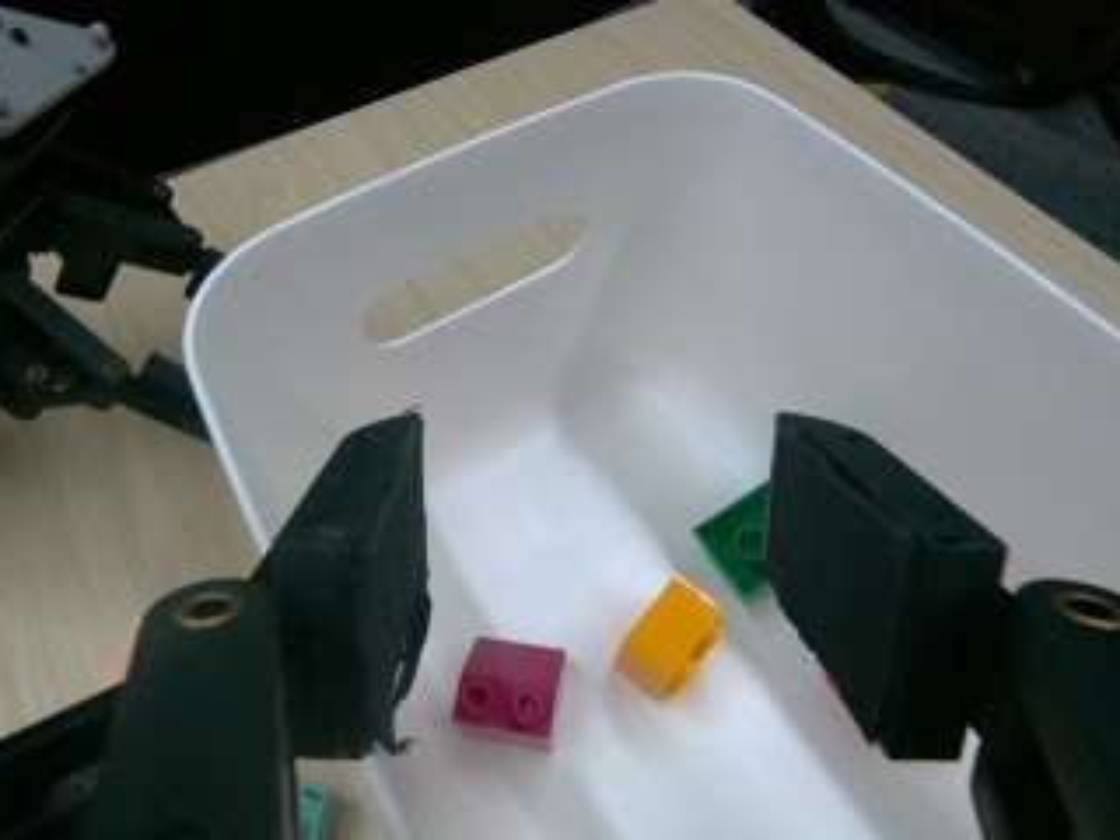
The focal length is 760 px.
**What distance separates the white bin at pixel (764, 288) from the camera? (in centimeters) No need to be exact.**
around 26 cm

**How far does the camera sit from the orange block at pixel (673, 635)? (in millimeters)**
around 249 mm

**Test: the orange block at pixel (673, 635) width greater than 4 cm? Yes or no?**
no

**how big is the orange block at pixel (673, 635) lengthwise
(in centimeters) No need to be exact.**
around 4 cm

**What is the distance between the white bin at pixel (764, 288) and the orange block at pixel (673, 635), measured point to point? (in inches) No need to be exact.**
around 5 in

